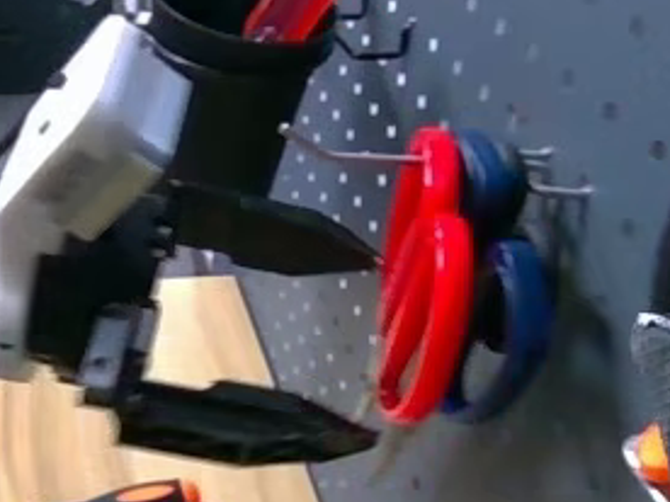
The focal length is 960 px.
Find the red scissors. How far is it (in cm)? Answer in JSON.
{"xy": [426, 272], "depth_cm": 28.1}
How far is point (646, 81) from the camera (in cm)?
25.9
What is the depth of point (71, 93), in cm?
27.1
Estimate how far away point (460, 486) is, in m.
0.403
